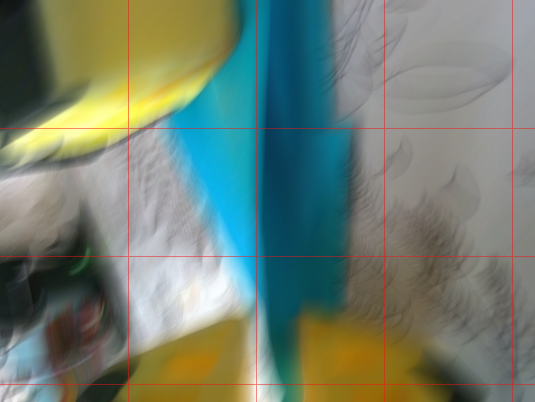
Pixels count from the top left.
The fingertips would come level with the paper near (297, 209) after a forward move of 0.8 cm.
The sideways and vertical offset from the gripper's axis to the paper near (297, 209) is 0.6 cm to the right and 3.3 cm up.
